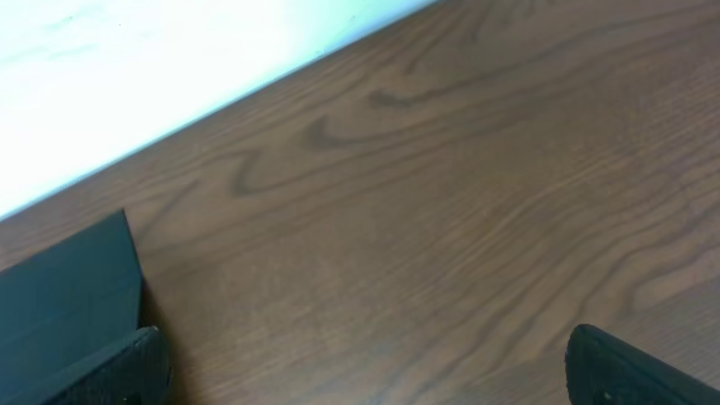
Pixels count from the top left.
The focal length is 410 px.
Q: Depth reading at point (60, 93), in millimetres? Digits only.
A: 369
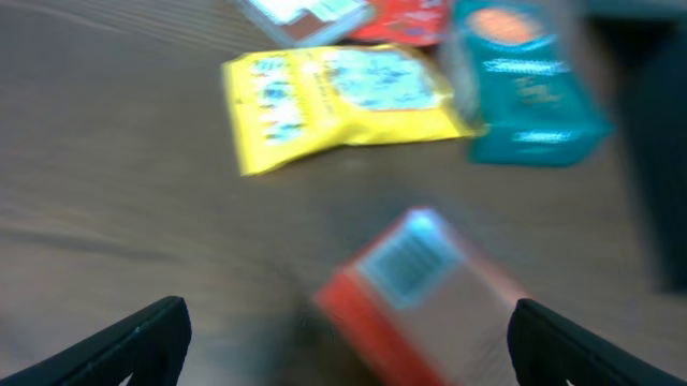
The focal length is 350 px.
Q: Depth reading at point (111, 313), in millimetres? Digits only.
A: 179
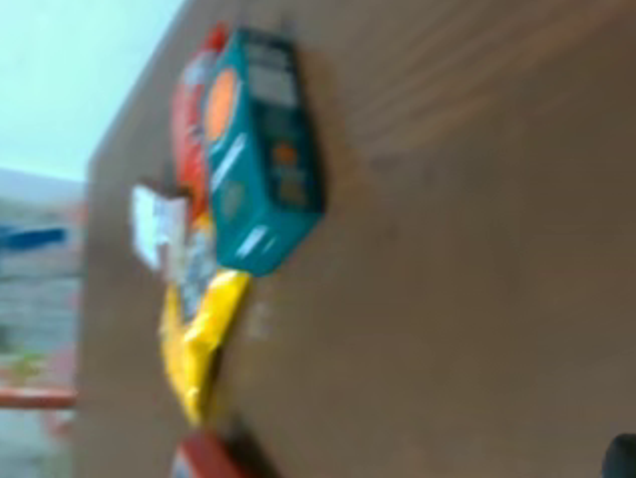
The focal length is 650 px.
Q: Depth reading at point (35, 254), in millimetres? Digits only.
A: 1143
